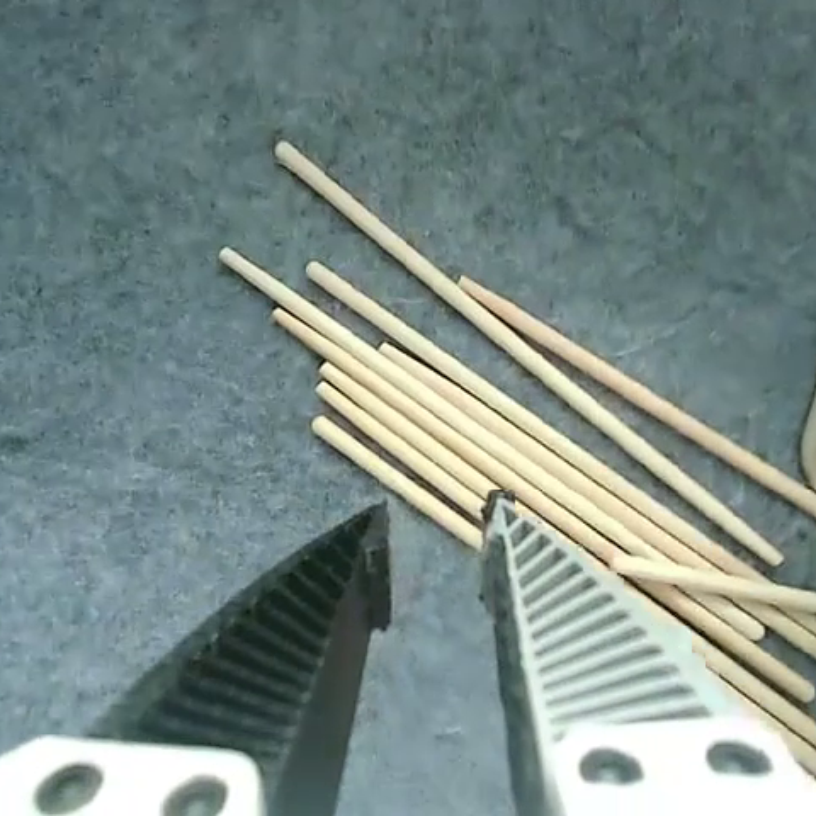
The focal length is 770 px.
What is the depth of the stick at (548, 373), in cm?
23.1
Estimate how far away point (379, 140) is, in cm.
24.3
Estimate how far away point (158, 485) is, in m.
0.229
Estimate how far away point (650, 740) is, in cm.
7.6
